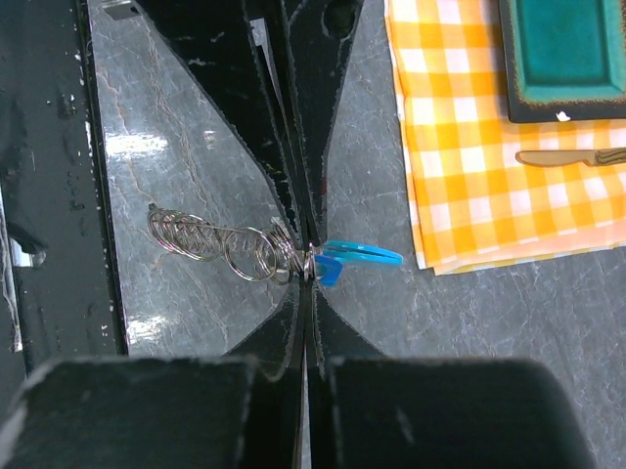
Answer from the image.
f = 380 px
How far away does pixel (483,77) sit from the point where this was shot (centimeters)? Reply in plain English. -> The image puts pixel (483,77) at a depth of 38.3cm.
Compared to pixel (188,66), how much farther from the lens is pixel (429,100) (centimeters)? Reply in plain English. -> In this image, pixel (429,100) is behind pixel (188,66) by roughly 28.7cm.
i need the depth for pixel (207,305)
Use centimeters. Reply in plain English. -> The camera is separated from pixel (207,305) by 30.7cm.
